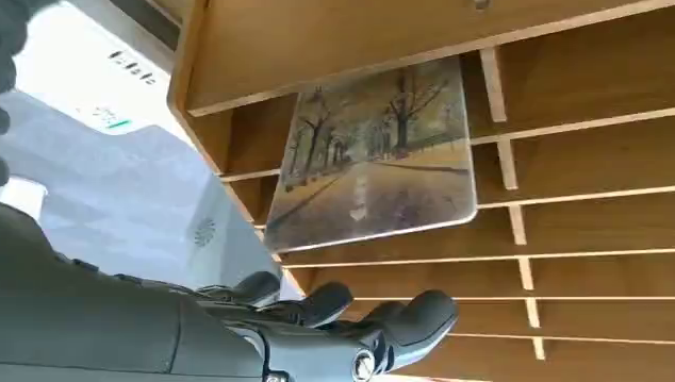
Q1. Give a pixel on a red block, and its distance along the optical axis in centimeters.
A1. I can't spot any red block.

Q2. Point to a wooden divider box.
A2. (609, 151)

